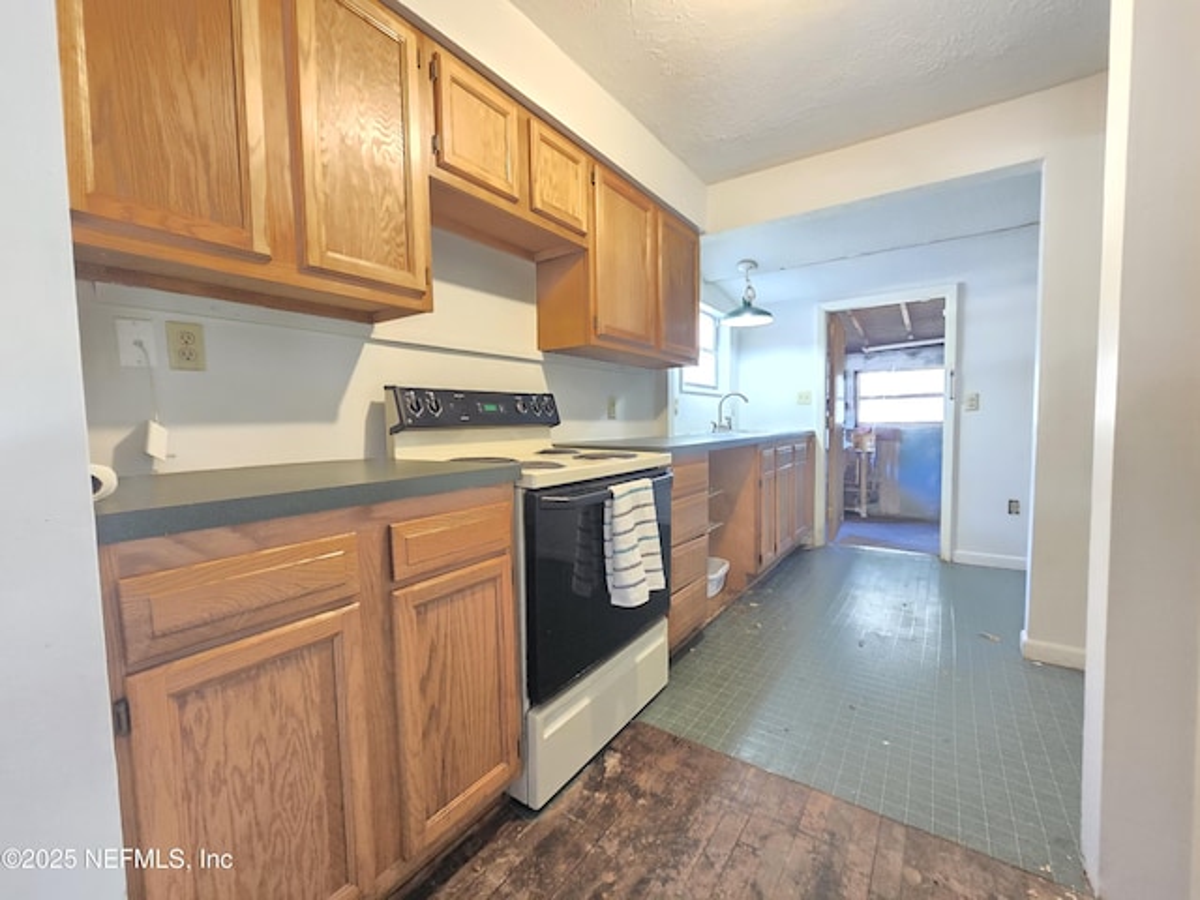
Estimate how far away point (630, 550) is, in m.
1.472
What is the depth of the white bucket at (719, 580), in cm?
257.0
